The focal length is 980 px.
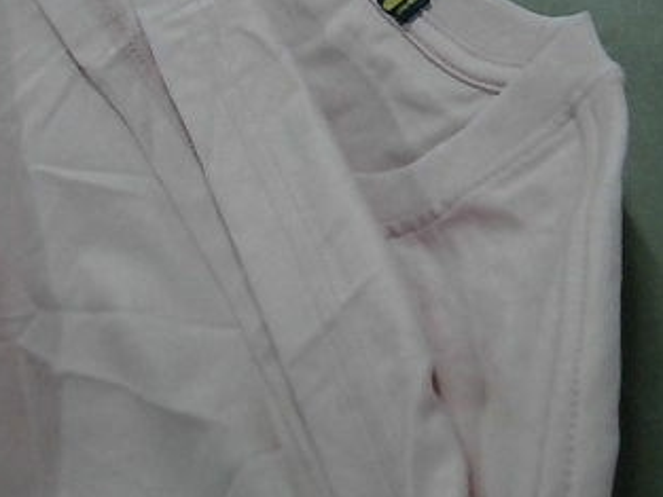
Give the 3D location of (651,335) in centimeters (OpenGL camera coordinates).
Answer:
(7.9, -2.2, -24.0)

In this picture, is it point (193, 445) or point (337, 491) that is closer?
point (337, 491)

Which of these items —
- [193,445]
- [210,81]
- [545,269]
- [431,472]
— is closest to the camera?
[431,472]

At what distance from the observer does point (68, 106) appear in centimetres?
30.9

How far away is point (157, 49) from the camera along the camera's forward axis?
292mm

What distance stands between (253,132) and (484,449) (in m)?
0.107

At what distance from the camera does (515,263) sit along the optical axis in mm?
246

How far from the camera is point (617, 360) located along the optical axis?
216 mm

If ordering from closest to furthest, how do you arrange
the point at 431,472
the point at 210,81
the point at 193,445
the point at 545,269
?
the point at 431,472
the point at 545,269
the point at 193,445
the point at 210,81

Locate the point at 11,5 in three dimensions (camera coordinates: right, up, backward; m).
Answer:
(-0.106, 0.081, -0.329)

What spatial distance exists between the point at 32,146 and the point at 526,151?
15.4cm

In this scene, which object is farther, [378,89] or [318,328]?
[378,89]

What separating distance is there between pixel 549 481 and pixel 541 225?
70 mm

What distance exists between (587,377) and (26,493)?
15.9 centimetres

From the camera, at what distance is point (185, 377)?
0.266 meters

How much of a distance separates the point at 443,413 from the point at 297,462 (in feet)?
0.140

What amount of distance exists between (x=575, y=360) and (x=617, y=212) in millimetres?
41

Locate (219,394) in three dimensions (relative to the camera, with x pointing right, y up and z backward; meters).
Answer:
(-0.029, -0.038, -0.260)

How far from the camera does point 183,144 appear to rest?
28.7 cm

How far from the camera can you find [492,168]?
0.257 meters

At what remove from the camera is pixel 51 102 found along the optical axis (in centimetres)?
31.2

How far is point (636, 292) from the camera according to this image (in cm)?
24.4

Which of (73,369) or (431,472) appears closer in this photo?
(431,472)
